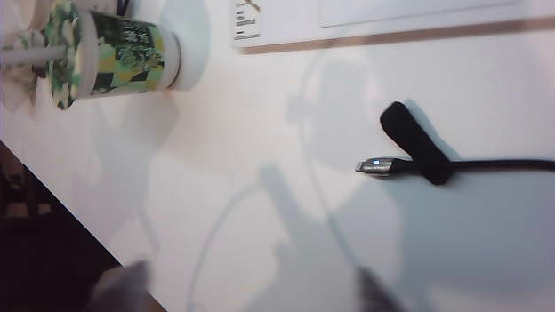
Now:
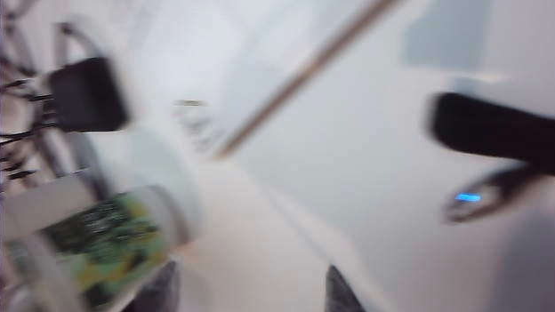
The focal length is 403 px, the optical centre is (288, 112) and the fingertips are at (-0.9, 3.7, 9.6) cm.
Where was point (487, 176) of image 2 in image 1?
[392, 158]
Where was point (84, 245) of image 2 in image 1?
[117, 43]
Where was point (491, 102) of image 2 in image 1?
[416, 121]
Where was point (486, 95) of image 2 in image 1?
[418, 116]
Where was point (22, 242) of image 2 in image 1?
[77, 10]
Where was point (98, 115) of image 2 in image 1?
out of view
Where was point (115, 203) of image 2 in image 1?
[147, 29]
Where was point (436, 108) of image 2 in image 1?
[391, 107]
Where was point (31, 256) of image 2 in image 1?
[80, 25]
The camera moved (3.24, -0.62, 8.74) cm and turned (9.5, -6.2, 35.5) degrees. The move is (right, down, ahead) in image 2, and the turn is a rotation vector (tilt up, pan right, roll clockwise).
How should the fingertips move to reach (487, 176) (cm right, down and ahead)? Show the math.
Same point in image 1: (392, 158)
Lens distortion: small
Without the rotation = (392, 158) rotated by (-9.5, 6.2, -35.5) degrees = (469, 139)
Disparity in y = 139 - 176 = -37 px
Pixels from centre = 139 - 112 = 27 px
Depth = (focal length × move down - pixels from centre × move ahead) / disparity = (403 × (-0.62) - 27 × 8.74) / (-37) = (-249.86 - 235.98) / (-37) = -485.84 / (-37) = 13.1 cm
Right of the camera = (x - centre x) × depth / focal length = (487 - 288) × 13.1 / 403 = 6.5 cm
Down from the camera = (y - centre y) × depth / focal length = (176 - 112) × 13.1 / 403 = 2.1 cm
Offset = (right, down, depth) - fingertips = (6.5, 2.1, 13.1) - (-0.9, 3.7, 9.6) = (7.4, -1.6, 3.5) cm
Between the fingers? no
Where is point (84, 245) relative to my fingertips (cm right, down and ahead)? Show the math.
Same point in image 1: (117, 43)
Lens distortion: small
Without the rotation = (117, 43) rotated by (-9.5, 6.2, -35.5) degrees = (175, 203)
Disparity in x = 175 - 84 = 91 px
Pixels from centre = 175 - 288 = -113 px
Depth = (focal length × move right - pixels from centre × move ahead) / disparity = (403 × 3.24 - (-113) × 8.74) / 91 = (1305.72 - (-987.62)) / 91 = 2293.34 / 91 = 25.2 cm
Right of the camera = (x - centre x) × depth / focal length = (84 - 288) × 25.2 / 403 = -12.8 cm
Down from the camera = (y - centre y) × depth / focal length = (245 - 112) × 25.2 / 403 = 8.3 cm
Offset = (right, down, depth) - fingertips = (-12.8, 8.3, 25.2) - (-0.9, 3.7, 9.6) = (-11.9, 4.6, 15.6) cm
Between the fingers? no
